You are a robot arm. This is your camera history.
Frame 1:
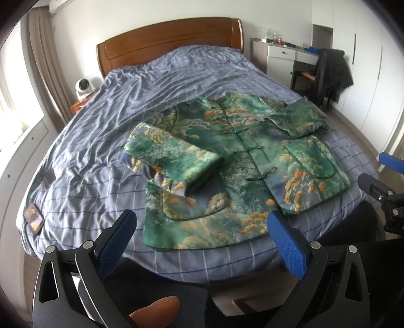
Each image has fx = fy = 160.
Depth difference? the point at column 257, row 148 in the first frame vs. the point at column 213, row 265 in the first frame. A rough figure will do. 137 millimetres
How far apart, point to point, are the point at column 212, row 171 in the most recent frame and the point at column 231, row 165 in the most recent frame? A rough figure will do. 53 millimetres
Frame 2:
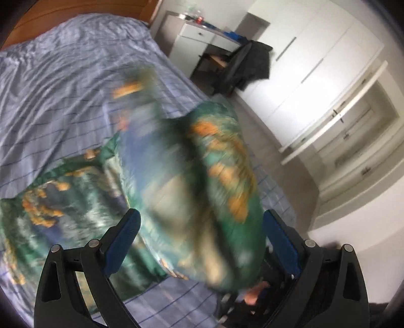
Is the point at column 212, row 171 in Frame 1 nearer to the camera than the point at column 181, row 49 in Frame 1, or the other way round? The point at column 212, row 171 in Frame 1
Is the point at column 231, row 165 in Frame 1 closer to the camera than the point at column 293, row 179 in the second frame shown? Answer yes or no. Yes
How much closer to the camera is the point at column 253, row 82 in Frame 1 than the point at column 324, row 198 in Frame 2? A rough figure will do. 995 millimetres
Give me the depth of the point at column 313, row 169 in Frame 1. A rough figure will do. 302 millimetres
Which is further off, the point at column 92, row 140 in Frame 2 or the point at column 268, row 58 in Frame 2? The point at column 268, row 58 in Frame 2
